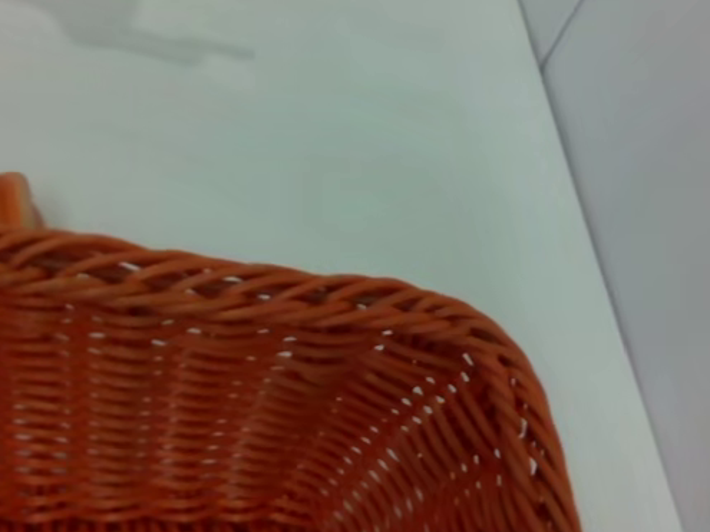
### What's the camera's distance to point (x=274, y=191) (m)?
Estimated at 0.376 m.

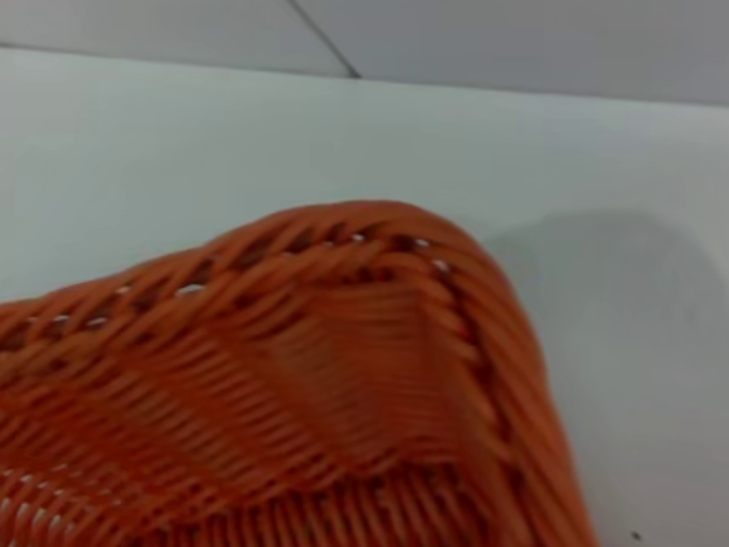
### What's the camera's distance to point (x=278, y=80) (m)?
Estimated at 0.348 m.

